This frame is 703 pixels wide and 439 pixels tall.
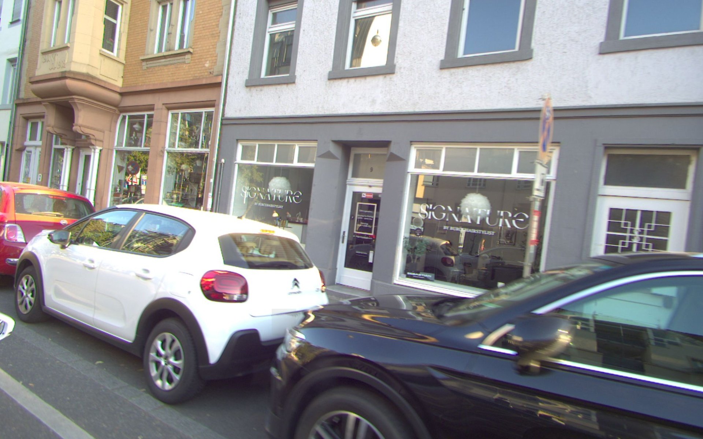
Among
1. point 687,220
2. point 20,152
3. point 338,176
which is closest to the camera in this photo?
point 687,220

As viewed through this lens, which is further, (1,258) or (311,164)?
(311,164)

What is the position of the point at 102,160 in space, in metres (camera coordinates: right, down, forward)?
(-7.72, -2.05, 11.12)

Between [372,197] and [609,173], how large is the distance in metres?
4.05

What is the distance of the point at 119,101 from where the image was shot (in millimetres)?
10984

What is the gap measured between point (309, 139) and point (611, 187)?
537 centimetres

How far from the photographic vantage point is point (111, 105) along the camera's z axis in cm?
1099

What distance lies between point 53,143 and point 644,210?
17261 millimetres

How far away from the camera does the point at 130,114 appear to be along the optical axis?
433 inches

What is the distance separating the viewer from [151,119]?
35.8ft

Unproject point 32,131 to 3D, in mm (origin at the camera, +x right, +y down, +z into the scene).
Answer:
(-12972, -3805, 14590)

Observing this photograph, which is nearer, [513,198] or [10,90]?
[513,198]

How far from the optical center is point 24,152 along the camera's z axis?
14590mm

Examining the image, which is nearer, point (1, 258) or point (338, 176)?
point (1, 258)

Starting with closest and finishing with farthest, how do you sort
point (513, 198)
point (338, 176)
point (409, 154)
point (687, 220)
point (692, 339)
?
point (692, 339)
point (687, 220)
point (409, 154)
point (338, 176)
point (513, 198)

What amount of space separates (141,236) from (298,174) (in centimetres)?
783

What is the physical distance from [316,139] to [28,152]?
14099 mm

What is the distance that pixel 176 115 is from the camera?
10.3 m

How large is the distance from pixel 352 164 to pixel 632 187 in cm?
486

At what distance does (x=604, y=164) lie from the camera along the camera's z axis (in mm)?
5265

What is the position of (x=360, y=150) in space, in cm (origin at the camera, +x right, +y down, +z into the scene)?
(15, -161, 769)

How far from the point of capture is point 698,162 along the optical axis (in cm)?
480

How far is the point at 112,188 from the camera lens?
11454 mm
